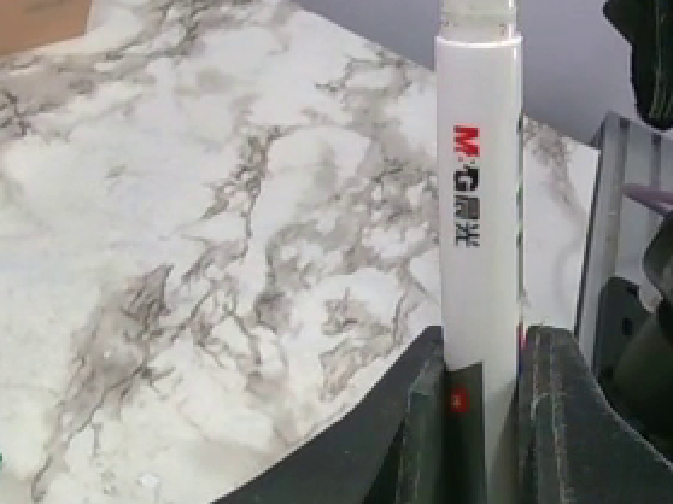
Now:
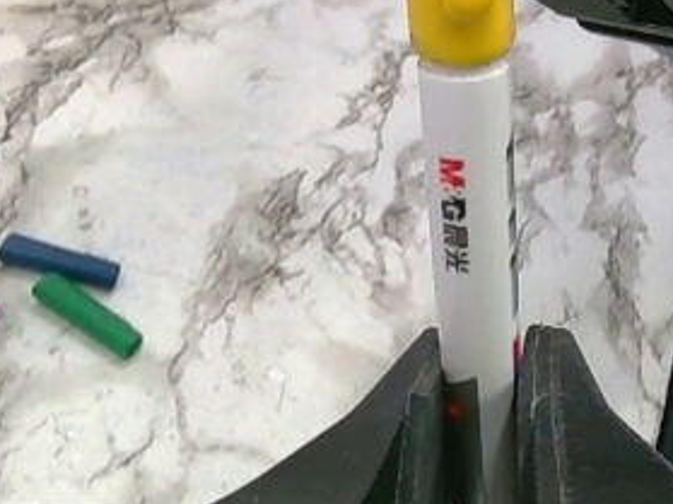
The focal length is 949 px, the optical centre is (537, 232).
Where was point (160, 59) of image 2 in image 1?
[11, 163]
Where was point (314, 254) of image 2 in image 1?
[185, 350]
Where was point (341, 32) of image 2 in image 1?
[204, 121]
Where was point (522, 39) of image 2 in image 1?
[390, 114]
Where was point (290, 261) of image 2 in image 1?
[159, 360]
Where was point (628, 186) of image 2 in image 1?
hidden
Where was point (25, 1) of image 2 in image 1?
out of view
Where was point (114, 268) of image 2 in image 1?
out of view
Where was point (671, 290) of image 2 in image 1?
hidden
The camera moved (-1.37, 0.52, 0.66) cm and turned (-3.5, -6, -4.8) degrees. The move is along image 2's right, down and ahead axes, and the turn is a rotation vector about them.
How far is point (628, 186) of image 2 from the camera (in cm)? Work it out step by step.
Same point in image 1: hidden, so can't triangulate
Depth ≈ 56.5 cm
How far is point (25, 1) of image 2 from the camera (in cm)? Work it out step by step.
Same point in image 1: out of view, so can't triangulate
Depth ≈ 44.7 cm
